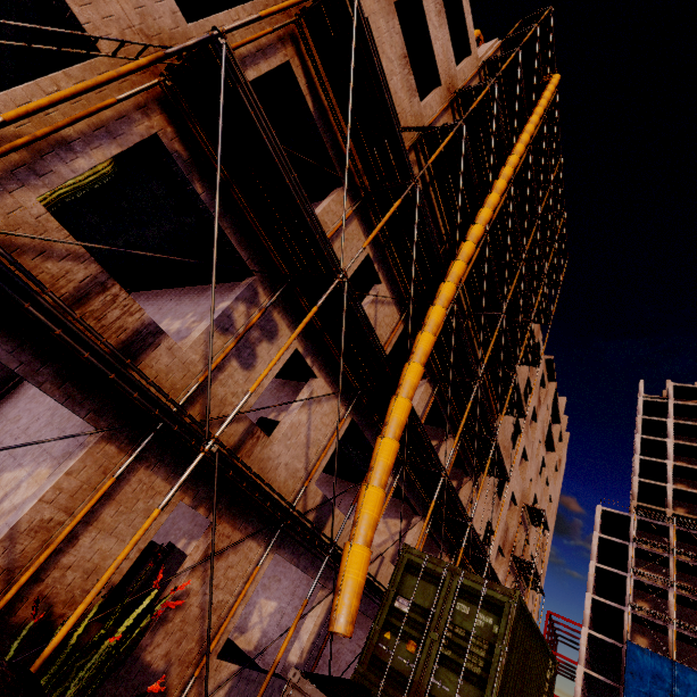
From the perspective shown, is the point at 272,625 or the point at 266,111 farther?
the point at 272,625

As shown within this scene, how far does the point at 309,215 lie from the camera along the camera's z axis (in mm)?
6548

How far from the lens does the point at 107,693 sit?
232 inches

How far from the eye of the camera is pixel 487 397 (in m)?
20.6

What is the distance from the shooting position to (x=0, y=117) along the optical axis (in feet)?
11.1

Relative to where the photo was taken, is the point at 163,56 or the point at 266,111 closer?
the point at 163,56

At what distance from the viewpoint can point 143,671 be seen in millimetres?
6338

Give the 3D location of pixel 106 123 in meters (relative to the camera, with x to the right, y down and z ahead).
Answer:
(-3.63, -3.37, 5.53)

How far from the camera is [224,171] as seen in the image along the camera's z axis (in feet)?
23.3

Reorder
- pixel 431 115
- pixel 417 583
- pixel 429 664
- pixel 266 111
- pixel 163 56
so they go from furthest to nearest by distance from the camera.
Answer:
pixel 431 115, pixel 266 111, pixel 417 583, pixel 429 664, pixel 163 56

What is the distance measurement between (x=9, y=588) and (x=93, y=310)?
394 cm

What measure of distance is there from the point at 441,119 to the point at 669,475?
2627 inches

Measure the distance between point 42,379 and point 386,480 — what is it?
18.2 feet

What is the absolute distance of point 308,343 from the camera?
915 cm

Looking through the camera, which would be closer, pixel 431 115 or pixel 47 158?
pixel 47 158

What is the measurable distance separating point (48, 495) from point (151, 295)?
788 cm

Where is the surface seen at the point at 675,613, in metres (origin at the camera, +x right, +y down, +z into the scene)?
(40.58, 32.86, 44.41)

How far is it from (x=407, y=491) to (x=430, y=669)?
24.2 feet

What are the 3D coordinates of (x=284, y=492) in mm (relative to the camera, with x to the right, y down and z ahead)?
(-1534, 3515, 8770)

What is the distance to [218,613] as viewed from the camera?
748 centimetres

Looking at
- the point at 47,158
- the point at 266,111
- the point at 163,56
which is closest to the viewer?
the point at 163,56

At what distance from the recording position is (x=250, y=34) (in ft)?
24.3

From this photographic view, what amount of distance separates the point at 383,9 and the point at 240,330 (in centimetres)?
1069
